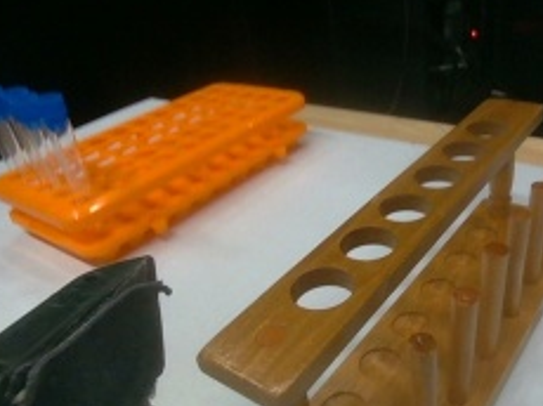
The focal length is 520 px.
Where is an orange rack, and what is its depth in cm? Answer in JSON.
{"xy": [166, 161], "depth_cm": 37.8}
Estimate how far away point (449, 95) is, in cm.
188.7
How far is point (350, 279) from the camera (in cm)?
18.4
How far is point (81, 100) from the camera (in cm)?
119.5
